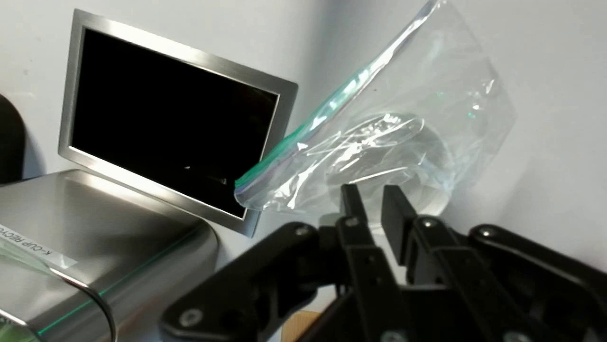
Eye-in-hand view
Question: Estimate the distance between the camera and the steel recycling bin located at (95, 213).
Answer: 0.371 m

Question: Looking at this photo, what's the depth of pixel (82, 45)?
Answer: 0.418 m

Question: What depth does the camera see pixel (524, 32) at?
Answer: 0.305 m

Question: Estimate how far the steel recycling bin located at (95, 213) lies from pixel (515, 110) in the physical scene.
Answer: 0.433 m

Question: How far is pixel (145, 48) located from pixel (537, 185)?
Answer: 0.437 m

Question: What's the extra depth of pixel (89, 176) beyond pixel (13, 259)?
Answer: 0.169 m

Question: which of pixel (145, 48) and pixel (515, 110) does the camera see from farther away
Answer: Pixel (145, 48)

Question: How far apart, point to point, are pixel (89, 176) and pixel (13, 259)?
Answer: 0.186 m

